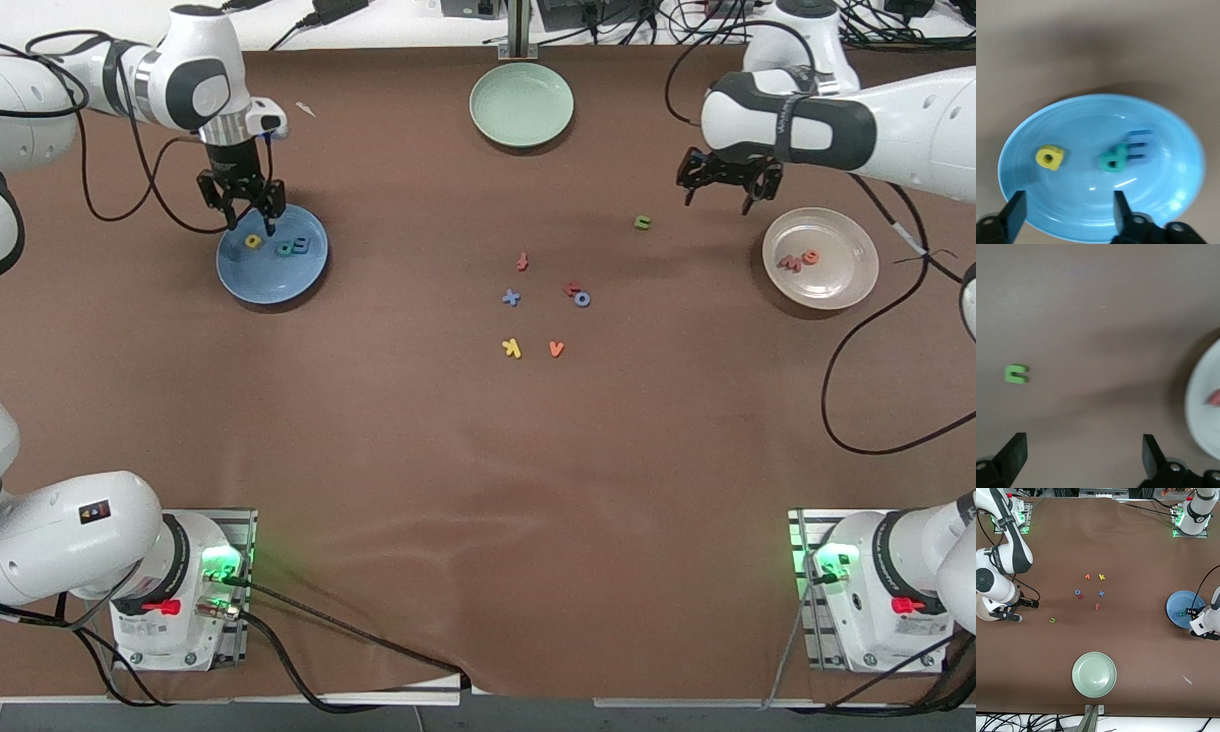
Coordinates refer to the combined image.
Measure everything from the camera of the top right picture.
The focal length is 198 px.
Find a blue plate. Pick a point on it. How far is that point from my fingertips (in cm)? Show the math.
Where the fingertips would meet: at (1069, 198), depth ≈ 16.4 cm
Blue plate: at (1081, 122), depth ≈ 17.8 cm
Ahead = object depth - fingertip depth = 17.8 - 16.4 = 1.4 cm
Right of the fingertips ≈ 1.0 cm
Down from the fingertips ≈ -6.4 cm
Straight-line distance = sqrt(ahead^2 + right^2 + down^2) = sqrt(1.4^2 + 1.0^2 + (-6.4)^2) = 6.6 cm
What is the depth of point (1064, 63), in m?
0.160
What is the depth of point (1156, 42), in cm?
15.3
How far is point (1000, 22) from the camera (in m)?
0.145
